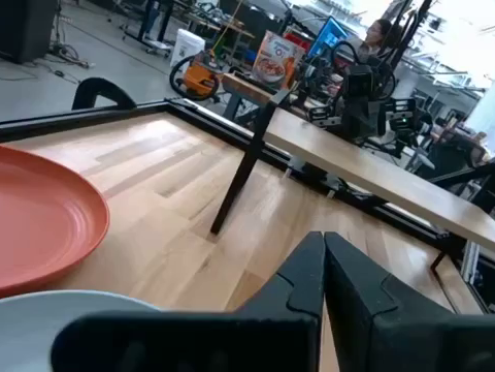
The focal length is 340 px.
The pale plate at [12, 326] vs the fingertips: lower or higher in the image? Lower.
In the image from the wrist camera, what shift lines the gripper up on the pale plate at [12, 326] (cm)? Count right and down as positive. [-18.5, +9.4]
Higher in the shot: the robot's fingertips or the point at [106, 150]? The point at [106, 150].
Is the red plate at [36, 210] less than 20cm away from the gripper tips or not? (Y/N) N.
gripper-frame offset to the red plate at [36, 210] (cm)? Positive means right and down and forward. [-26.1, +7.3, +19.5]
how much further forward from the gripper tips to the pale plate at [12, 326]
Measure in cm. 6.6
